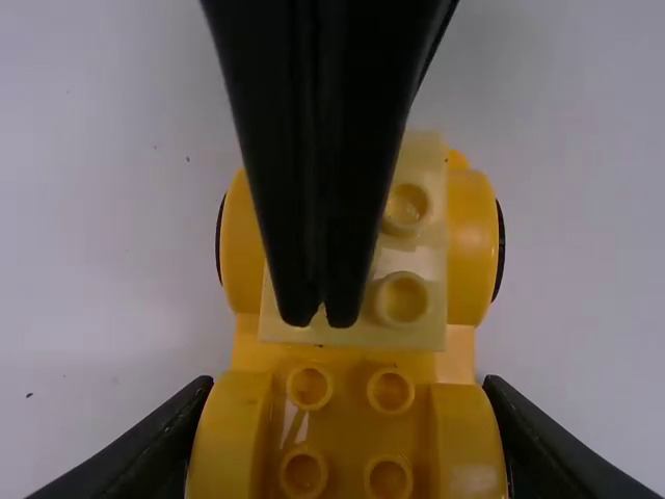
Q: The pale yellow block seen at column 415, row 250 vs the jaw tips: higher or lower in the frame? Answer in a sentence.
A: The pale yellow block seen at column 415, row 250 is higher in the frame.
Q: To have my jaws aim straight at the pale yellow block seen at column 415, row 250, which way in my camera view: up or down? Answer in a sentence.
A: In the camera picture, the vertical way to aim at the pale yellow block seen at column 415, row 250 is up.
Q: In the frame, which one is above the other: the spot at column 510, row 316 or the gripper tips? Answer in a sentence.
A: The spot at column 510, row 316 appears above the gripper tips in the frame.
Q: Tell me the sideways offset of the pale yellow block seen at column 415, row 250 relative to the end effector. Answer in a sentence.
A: In the left-right direction, the pale yellow block seen at column 415, row 250 is displaced from the claw by 0.5 inches to the right.
